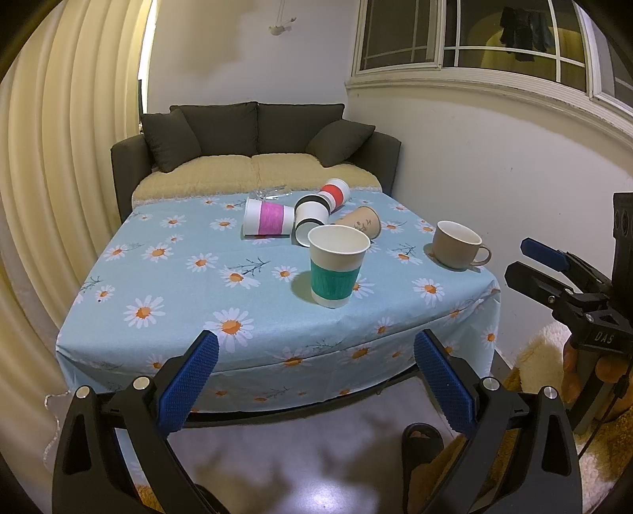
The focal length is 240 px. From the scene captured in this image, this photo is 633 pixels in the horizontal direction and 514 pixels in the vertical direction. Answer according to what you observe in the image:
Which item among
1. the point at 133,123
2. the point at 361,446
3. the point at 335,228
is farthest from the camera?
the point at 133,123

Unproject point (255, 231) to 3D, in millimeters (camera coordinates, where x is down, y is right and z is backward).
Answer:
(-62, -115, -436)

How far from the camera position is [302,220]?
424 millimetres

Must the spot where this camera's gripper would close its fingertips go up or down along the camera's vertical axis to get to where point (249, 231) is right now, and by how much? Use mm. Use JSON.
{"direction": "up", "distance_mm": 96}

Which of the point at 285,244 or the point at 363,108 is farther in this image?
the point at 363,108

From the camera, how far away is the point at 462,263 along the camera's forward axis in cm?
41.6

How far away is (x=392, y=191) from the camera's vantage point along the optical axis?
3.889 ft

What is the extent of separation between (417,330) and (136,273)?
0.48 m

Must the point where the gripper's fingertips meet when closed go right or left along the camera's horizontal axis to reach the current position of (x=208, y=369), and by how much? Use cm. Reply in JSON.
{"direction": "left", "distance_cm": 4.9}

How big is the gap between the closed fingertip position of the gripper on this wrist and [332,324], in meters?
0.18

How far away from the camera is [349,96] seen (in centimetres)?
141.0

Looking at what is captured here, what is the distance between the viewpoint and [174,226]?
0.47 metres

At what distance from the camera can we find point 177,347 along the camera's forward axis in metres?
0.24

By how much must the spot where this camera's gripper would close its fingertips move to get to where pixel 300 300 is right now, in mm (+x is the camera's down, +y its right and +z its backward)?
(13, -24, -197)

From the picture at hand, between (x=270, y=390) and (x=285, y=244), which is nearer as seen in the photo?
(x=270, y=390)

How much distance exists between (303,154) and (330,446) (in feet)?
4.47

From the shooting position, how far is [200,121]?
1.08 metres

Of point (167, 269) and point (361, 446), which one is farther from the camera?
point (361, 446)

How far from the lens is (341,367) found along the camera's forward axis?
1.174 ft

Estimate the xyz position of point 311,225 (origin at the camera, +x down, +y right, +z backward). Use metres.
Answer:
(-0.068, -0.011, -0.416)

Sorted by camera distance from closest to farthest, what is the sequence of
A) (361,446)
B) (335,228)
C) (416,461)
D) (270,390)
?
(335,228)
(270,390)
(416,461)
(361,446)

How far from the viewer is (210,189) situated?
0.89 metres

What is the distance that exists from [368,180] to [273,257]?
84.9 cm

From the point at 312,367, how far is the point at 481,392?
0.958 feet

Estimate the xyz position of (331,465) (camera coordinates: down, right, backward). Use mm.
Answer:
(487, 33, -446)

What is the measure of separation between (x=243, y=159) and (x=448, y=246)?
1091mm

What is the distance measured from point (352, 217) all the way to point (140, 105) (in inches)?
69.32
